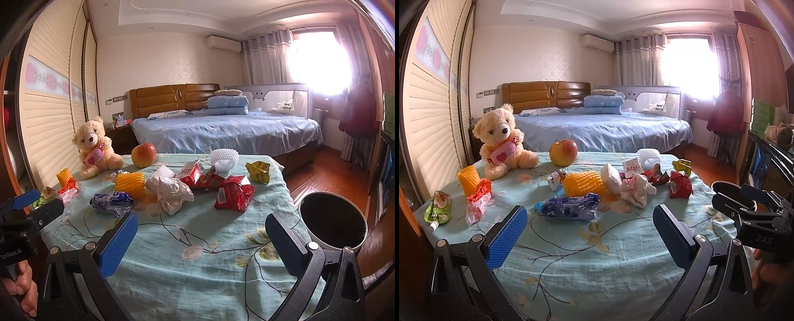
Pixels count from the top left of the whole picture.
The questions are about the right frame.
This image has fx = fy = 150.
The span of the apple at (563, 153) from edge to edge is 93 mm.
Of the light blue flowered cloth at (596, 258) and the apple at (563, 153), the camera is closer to the light blue flowered cloth.
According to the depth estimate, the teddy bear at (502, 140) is 386 mm from the camera.
